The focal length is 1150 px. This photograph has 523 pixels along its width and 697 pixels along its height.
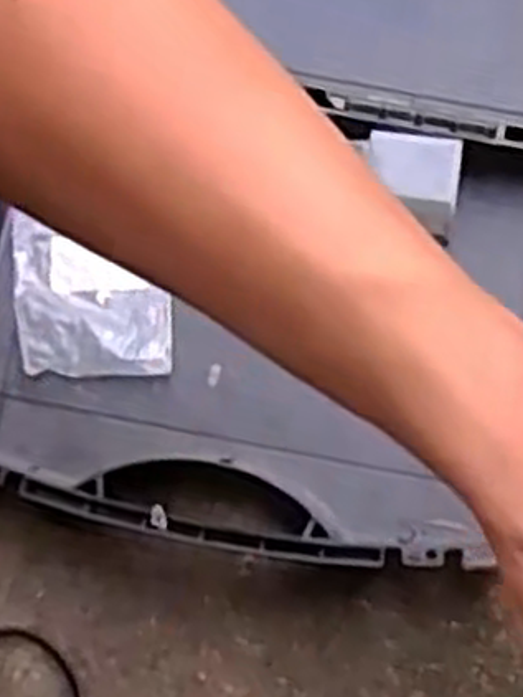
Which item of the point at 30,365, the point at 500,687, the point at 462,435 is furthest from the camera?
the point at 30,365

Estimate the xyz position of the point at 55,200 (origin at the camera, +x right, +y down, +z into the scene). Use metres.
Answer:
(-0.051, -0.037, 0.296)

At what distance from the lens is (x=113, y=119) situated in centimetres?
26.7

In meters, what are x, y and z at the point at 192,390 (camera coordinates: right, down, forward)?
(-0.035, 0.022, 0.590)

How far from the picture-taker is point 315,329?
27.6 centimetres

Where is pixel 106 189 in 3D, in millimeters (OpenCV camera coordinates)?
(-37, -38, 280)

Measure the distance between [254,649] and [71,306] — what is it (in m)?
0.200

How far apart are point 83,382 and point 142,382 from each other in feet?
0.099

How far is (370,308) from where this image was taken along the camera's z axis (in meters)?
0.263

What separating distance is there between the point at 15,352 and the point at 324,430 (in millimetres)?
163

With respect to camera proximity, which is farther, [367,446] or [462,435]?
[367,446]

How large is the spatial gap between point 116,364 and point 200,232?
12.82 inches

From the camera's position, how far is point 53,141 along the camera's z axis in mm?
277

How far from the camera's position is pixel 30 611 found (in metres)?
0.573

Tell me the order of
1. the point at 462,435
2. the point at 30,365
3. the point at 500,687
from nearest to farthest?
the point at 462,435 → the point at 500,687 → the point at 30,365

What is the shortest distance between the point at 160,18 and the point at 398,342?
0.090 m

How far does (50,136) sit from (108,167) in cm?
1.5

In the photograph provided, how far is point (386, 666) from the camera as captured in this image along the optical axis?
1.811 feet

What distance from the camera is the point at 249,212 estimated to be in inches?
10.48

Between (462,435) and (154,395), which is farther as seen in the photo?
(154,395)

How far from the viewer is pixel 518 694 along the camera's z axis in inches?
21.42

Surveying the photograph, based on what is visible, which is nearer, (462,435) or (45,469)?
(462,435)

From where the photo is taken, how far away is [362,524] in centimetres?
56.9
